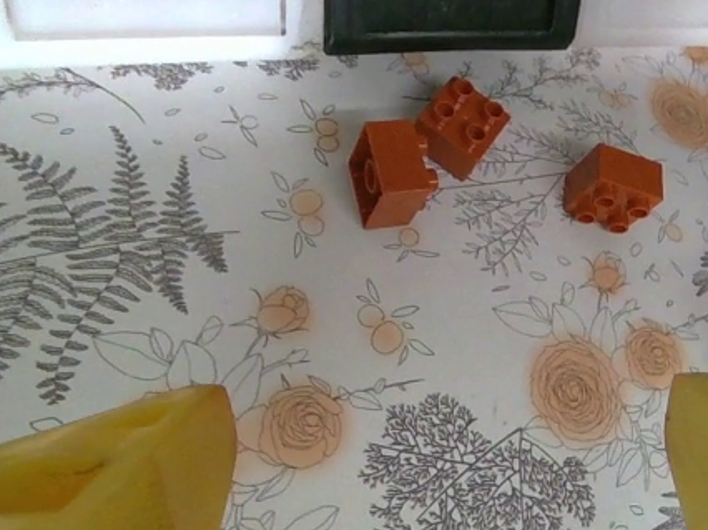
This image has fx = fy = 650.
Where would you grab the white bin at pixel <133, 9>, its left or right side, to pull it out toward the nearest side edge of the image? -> Left
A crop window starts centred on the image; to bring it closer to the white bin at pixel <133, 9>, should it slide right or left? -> Left
